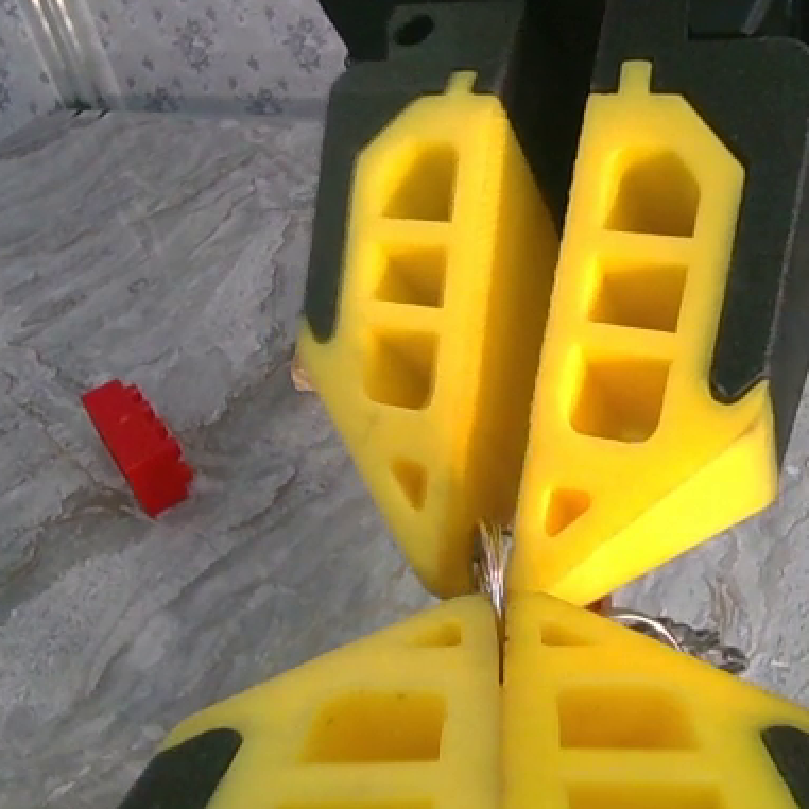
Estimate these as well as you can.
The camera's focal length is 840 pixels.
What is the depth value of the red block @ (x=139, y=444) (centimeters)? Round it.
36 centimeters.
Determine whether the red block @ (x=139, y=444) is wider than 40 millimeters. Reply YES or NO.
NO.
